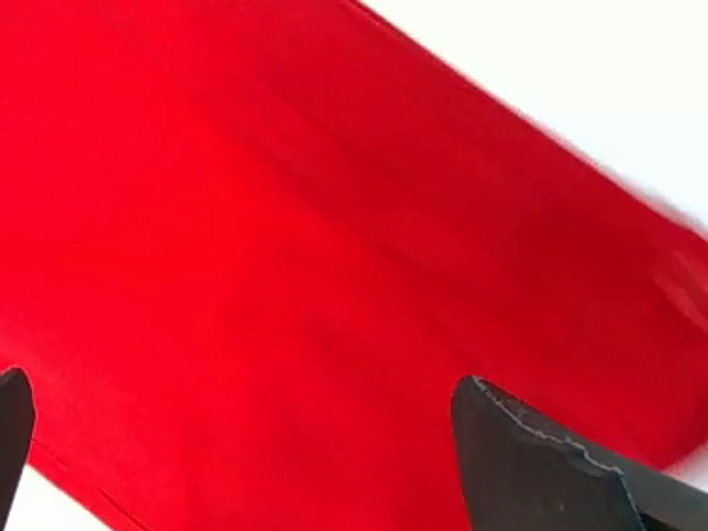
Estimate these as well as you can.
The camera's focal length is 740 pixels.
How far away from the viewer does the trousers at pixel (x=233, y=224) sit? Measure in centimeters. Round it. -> 28 cm.
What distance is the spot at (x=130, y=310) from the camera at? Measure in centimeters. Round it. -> 30 cm.
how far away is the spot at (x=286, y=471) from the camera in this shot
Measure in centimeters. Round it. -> 29 cm.
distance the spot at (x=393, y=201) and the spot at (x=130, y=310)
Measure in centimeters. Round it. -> 12 cm.
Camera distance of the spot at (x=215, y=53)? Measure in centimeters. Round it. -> 27 cm.
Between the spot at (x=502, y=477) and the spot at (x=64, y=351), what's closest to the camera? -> The spot at (x=502, y=477).
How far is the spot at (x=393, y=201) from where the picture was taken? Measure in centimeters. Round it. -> 27 cm.
